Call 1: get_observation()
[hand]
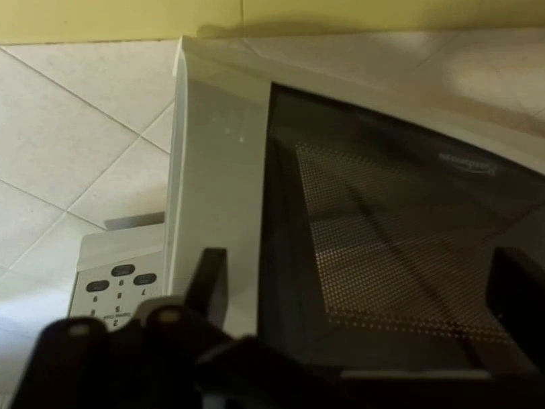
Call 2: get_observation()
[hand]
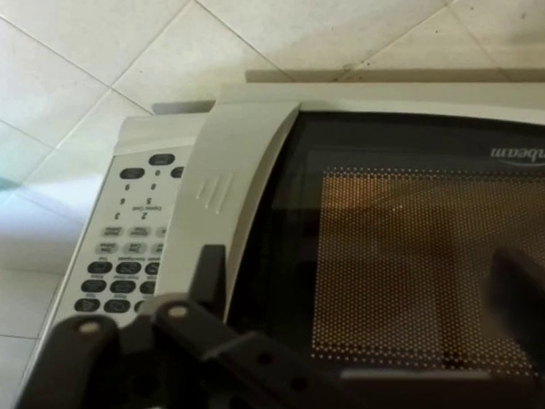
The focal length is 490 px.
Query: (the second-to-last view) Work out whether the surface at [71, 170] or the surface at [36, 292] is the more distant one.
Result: The surface at [36, 292]
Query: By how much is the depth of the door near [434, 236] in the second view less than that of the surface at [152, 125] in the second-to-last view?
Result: 90 mm
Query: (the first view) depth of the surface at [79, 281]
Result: ~380 mm
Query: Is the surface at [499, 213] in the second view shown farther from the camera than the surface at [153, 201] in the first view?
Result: Nope
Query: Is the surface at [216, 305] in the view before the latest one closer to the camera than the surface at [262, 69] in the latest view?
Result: Yep
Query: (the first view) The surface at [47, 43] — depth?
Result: ~311 mm
